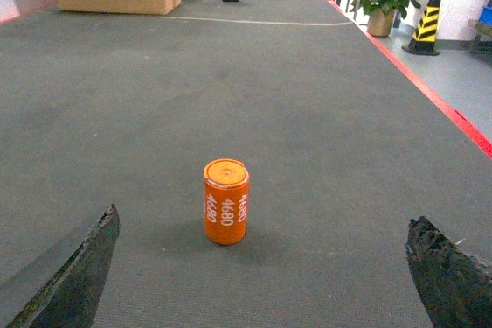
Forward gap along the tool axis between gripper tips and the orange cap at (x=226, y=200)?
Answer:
Around 182 mm.
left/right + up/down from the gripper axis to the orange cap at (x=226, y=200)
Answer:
Left: 3 mm / down: 153 mm.
